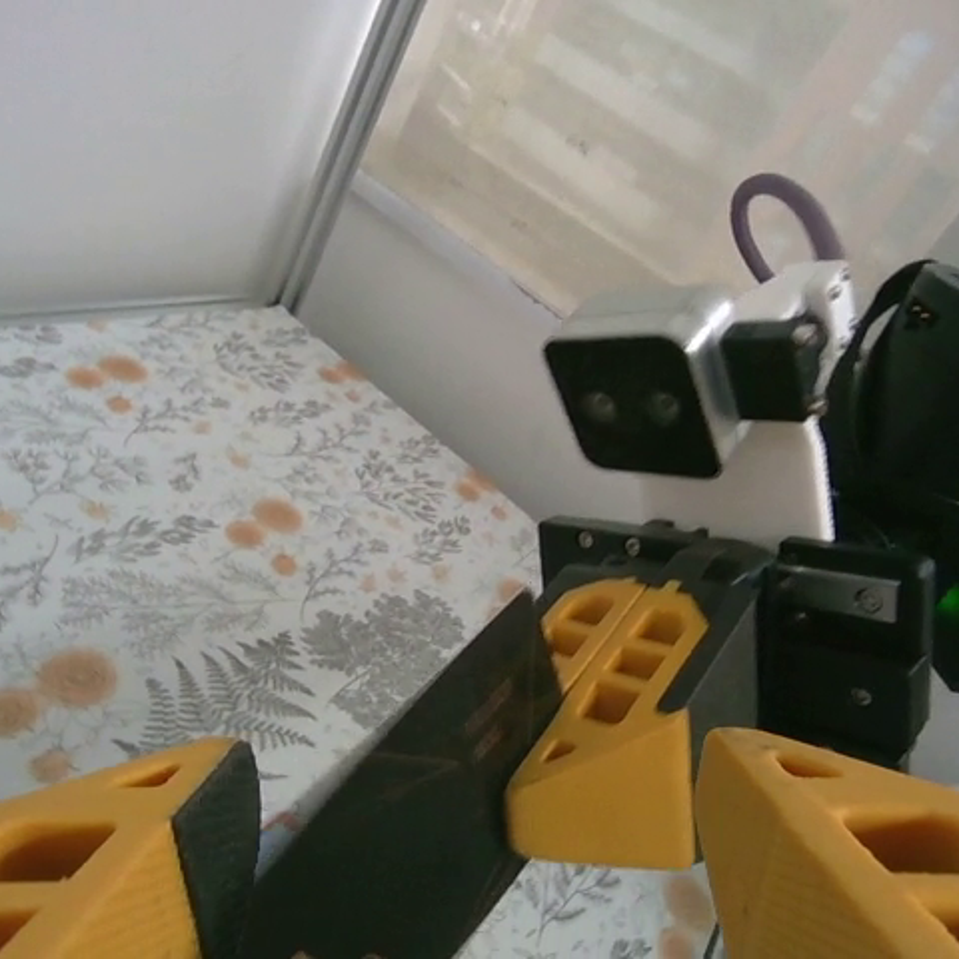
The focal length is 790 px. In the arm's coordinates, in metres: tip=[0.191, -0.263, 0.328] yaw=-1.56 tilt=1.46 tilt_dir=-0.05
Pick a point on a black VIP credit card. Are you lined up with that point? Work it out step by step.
Black VIP credit card: pixel (398, 868)
Where the gripper would land, going straight down: (347, 943)
Offset right in the image ≈ 0.007 m
Offset up in the image ≈ 0.013 m
Image right, in the arm's axes = (cos(yaw), sin(yaw)) = (cos(-1.56), sin(-1.56)) = (0.011, -1.000)
Image up, in the arm's axes = (-sin(yaw), cos(yaw)) = (1.000, 0.011)
Move = offset right × image right + offset up × image up = 0.007 × (0.011, -1.000) + 0.013 × (1.000, 0.011) = (0.013, -0.007) m
New position = tip + move = (0.191, -0.263) + (0.013, -0.007) = (0.204, -0.270) m
Distance to move = √(0.013² + (-0.007)²) = 0.015 m
Lined up (within 0.02 m)? 0.015 < 0.02, so yes
